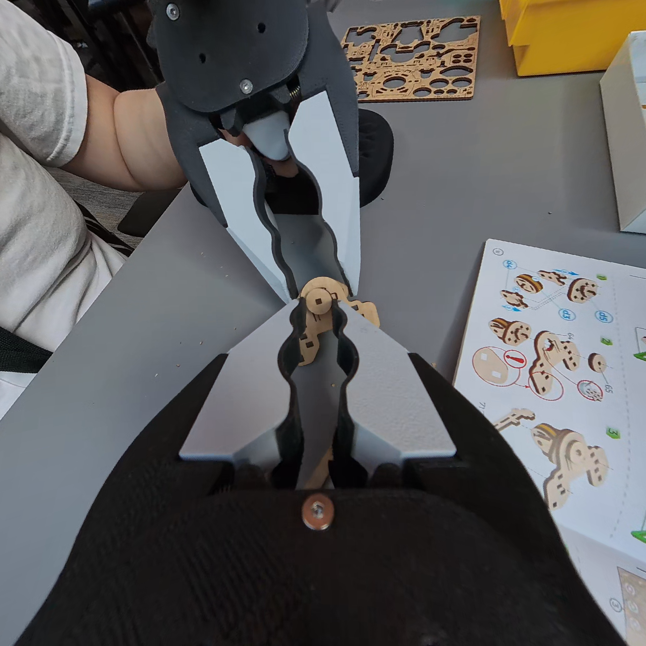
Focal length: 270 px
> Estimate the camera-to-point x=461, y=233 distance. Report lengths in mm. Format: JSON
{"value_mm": 195}
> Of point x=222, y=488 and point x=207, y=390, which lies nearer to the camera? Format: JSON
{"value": "point x=222, y=488"}
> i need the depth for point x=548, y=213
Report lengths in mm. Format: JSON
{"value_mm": 191}
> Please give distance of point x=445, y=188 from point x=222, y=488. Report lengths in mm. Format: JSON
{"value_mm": 244}
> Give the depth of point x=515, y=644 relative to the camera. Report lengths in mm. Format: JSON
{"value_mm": 37}
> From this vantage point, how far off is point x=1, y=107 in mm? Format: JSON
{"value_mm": 231}
